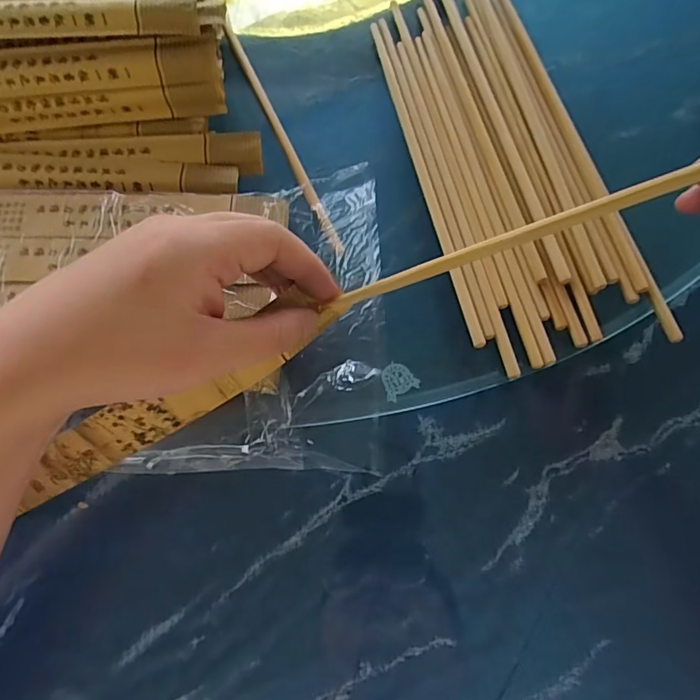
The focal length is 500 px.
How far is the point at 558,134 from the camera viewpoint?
1.114 ft

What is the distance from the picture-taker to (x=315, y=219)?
1.076 feet

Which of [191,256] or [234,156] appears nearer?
[191,256]

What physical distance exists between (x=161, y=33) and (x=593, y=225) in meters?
0.295

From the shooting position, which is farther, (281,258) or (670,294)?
(670,294)

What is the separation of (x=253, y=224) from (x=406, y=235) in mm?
171

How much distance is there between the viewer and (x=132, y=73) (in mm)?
313

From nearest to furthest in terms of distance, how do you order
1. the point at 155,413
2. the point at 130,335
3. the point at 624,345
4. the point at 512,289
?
1. the point at 130,335
2. the point at 155,413
3. the point at 512,289
4. the point at 624,345

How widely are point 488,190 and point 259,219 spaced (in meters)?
0.177

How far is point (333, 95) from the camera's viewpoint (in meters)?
0.367

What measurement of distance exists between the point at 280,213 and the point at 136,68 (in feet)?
0.417

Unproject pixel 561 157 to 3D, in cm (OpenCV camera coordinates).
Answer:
(14.1, -12.8, 33.2)

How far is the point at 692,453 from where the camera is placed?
32.0 cm

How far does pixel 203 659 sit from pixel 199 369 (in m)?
0.187

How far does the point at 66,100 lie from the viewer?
0.319 meters

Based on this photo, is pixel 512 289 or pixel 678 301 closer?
pixel 512 289

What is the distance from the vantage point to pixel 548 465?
1.048 feet

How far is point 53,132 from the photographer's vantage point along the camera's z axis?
33.3cm

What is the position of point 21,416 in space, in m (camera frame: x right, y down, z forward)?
(-0.124, 0.025, 0.188)

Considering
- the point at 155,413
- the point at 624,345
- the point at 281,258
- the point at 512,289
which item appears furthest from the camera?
the point at 624,345

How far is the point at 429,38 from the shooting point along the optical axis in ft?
1.212

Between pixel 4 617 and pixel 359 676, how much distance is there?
212mm

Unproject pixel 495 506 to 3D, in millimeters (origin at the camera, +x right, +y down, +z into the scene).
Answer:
(91, 98, 312)
